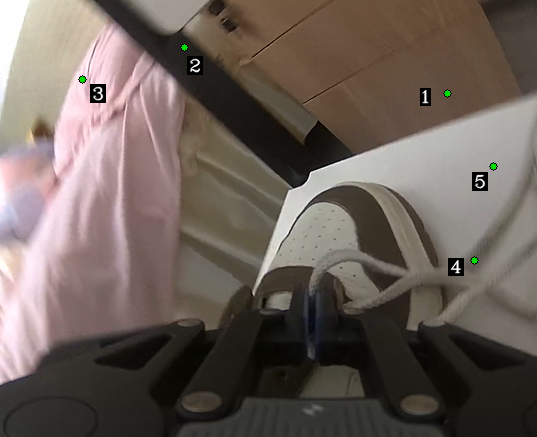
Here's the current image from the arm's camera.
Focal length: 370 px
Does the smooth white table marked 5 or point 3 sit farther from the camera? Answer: point 3
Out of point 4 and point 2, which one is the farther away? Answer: point 2
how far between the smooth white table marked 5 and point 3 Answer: 77.1 cm
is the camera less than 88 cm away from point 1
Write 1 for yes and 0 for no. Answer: 1
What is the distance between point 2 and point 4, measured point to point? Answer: 27.7 cm
